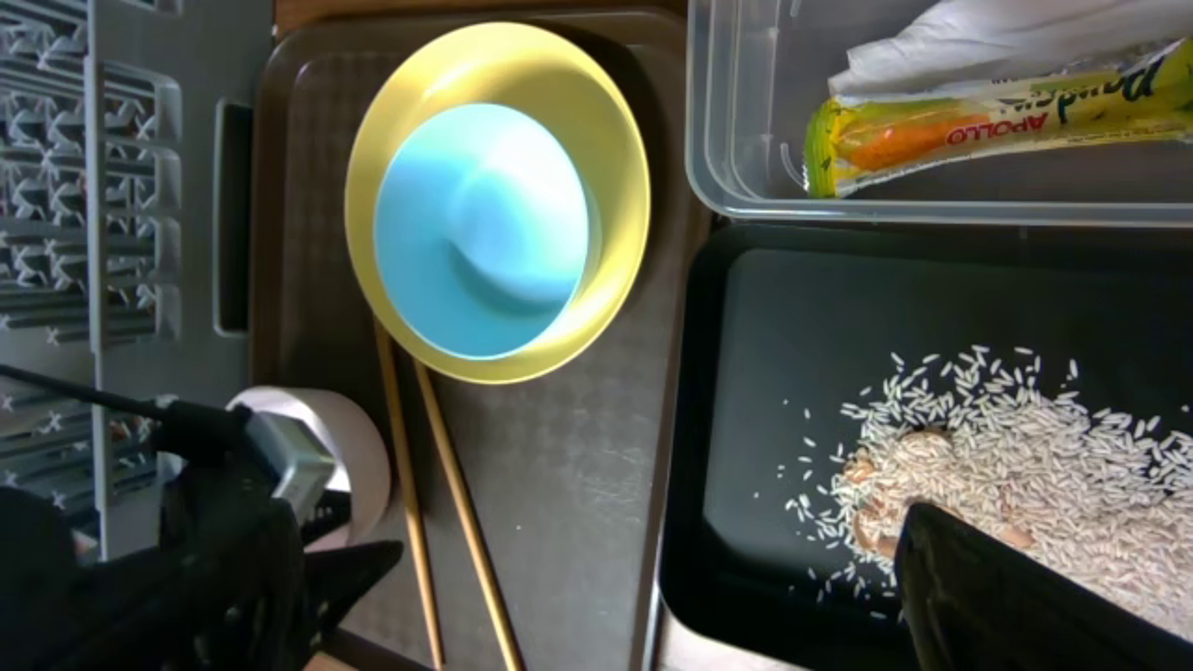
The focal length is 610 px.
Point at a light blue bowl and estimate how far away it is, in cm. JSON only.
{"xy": [481, 211], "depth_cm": 33.5}
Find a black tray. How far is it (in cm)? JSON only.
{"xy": [813, 299], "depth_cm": 27.6}
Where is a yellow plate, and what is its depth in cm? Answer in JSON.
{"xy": [507, 64], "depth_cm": 31.5}
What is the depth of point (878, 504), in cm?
27.0
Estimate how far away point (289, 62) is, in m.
0.378
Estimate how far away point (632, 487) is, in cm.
32.0
